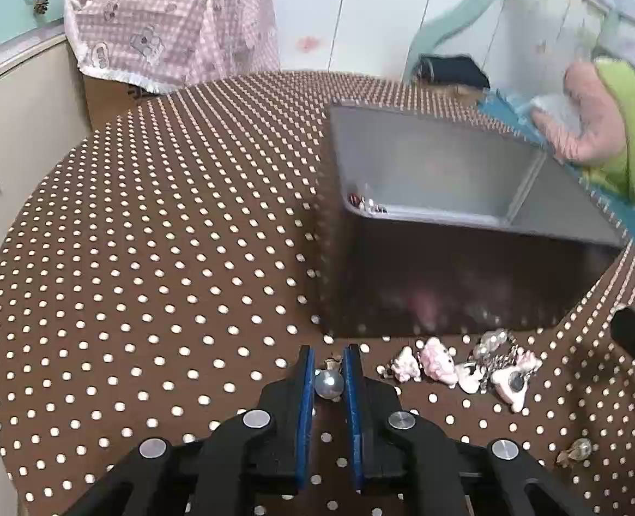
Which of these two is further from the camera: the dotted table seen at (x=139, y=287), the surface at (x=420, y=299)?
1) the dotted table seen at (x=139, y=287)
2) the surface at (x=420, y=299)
1
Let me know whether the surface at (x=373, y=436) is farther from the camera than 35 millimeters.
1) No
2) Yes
2
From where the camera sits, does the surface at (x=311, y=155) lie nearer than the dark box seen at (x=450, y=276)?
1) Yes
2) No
2
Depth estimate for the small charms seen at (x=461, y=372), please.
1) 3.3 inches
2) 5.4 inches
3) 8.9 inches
2
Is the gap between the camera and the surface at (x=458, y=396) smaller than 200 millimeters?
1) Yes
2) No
1
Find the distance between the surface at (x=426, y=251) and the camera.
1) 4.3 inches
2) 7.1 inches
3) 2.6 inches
1
